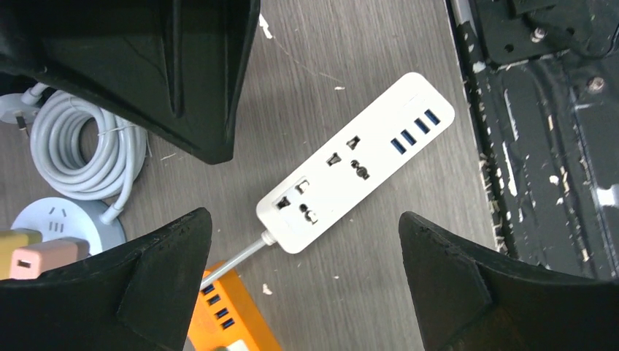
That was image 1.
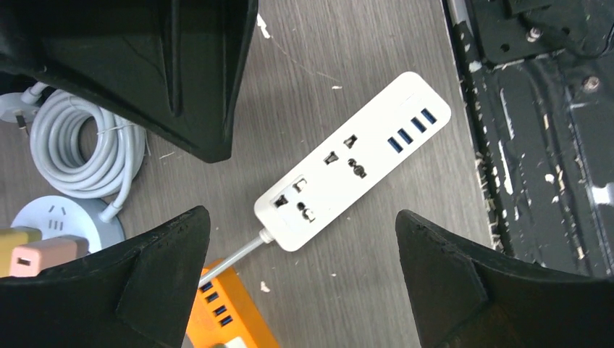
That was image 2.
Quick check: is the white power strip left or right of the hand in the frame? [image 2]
right
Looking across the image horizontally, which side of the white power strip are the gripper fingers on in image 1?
left
